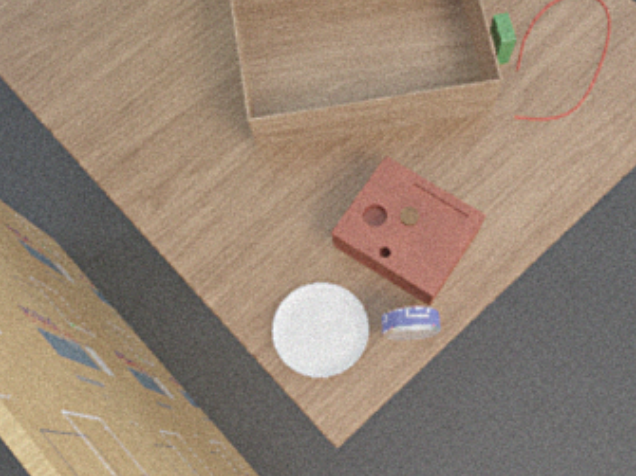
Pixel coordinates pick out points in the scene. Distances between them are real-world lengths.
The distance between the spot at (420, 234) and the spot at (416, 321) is 14 cm.
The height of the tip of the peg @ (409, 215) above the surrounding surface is 1 cm.
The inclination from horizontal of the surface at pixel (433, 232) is 0°.
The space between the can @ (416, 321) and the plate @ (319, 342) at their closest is 3 cm.
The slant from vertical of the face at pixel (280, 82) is 90°.
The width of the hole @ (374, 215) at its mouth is 4 cm.
